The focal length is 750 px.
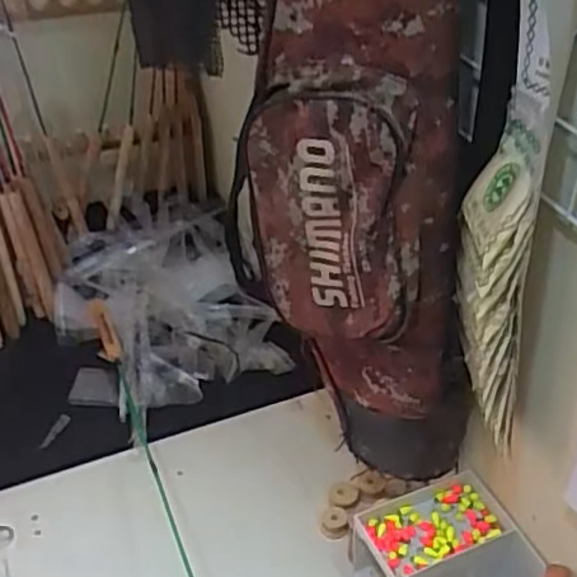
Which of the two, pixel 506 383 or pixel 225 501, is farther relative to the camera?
pixel 225 501

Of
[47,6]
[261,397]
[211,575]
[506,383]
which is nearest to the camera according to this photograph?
[506,383]

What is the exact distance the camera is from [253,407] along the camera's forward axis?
100.4 centimetres

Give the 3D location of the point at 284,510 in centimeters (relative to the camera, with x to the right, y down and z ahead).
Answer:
(-0.6, 26.2, 86.9)

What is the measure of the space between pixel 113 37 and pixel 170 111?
0.146 m

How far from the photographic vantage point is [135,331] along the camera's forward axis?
43.10 inches

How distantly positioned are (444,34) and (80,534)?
0.643m

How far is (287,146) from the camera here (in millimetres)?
623

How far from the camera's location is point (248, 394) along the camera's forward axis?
3.301 feet

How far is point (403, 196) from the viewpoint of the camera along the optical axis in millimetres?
603

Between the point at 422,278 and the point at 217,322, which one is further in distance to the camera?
the point at 217,322

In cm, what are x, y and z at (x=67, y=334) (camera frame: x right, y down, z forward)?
(-30.8, 7.1, 110.9)

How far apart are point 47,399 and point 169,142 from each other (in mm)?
531

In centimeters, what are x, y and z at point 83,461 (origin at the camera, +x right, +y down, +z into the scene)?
(-24.8, 21.3, 92.8)

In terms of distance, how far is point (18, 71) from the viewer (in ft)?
3.820

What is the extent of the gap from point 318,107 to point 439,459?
377mm

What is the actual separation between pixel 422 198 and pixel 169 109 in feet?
2.586

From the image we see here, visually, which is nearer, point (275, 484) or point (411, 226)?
point (411, 226)

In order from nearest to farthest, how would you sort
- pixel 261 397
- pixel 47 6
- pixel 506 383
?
pixel 506 383 < pixel 261 397 < pixel 47 6

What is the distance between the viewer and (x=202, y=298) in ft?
3.683

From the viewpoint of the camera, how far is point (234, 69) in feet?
3.894

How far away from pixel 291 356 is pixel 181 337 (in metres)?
0.151

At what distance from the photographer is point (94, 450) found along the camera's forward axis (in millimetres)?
938
